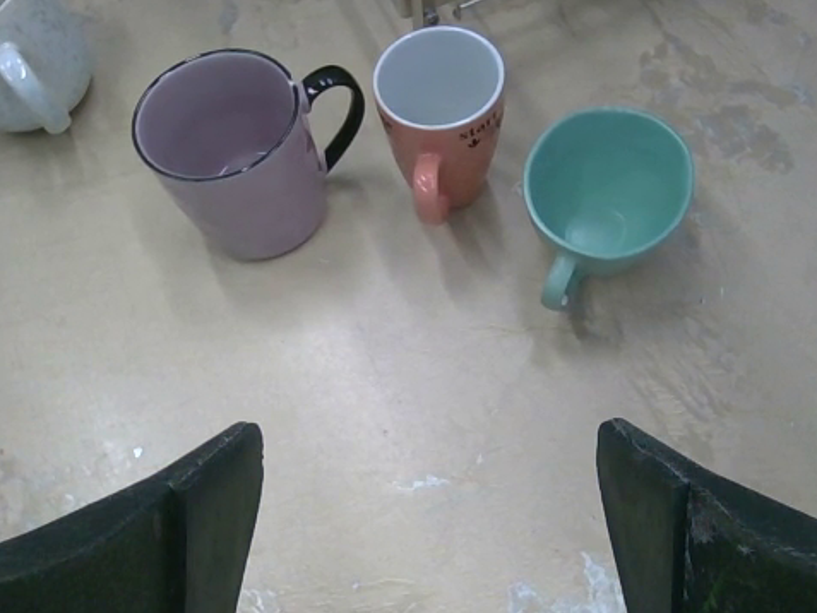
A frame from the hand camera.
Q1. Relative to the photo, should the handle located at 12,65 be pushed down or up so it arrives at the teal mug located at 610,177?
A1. down

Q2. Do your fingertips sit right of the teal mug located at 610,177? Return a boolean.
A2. false

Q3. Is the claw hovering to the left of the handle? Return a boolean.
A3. false

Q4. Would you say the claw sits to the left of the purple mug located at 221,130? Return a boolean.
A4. false

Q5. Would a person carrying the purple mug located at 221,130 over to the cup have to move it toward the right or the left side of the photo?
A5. right

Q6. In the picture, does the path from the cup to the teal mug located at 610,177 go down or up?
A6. down

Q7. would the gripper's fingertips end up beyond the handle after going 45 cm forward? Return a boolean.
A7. true

